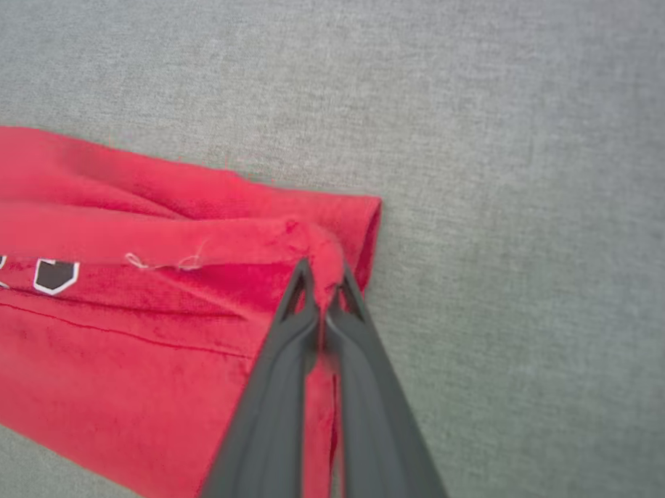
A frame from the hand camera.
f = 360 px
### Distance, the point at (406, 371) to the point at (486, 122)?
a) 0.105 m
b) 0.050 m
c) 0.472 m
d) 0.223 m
a

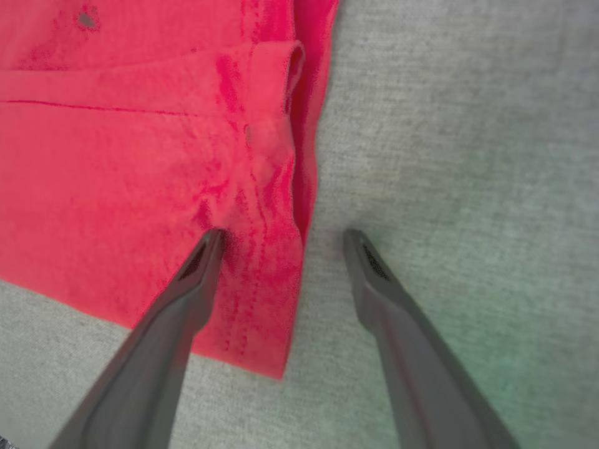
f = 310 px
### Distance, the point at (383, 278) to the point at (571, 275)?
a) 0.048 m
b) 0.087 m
a

